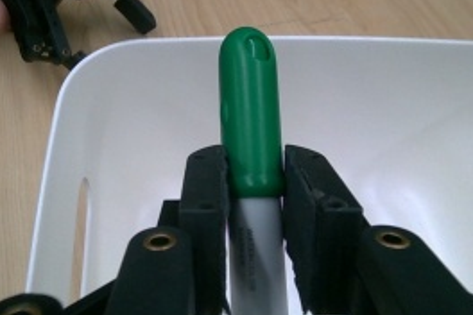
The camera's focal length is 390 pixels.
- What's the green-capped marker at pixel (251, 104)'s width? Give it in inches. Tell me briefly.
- 0.6 inches
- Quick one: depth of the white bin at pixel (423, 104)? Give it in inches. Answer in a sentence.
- It's 9.4 inches away.
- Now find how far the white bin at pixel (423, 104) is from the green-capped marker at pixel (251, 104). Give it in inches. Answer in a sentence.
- I get 7.1 inches.
